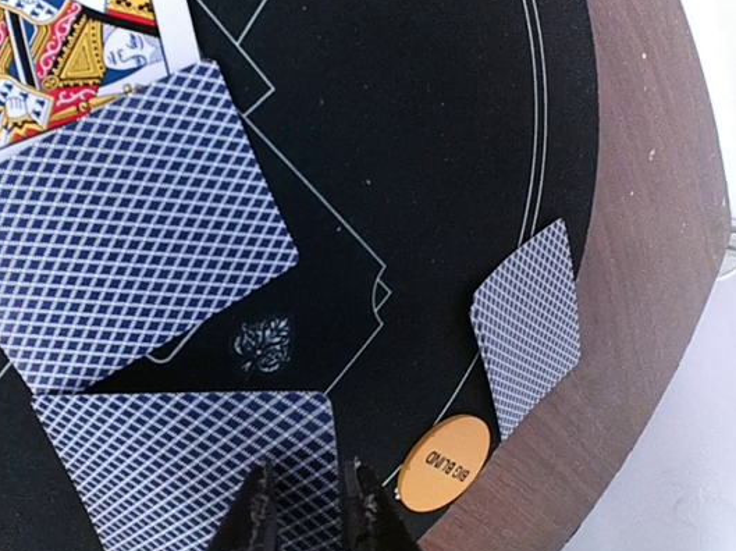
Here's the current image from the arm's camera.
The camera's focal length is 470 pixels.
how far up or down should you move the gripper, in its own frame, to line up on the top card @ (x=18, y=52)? Up 3.5 inches
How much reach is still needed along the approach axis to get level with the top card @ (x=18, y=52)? 1.5 inches
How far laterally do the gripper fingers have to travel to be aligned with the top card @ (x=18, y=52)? Left 2.8 inches
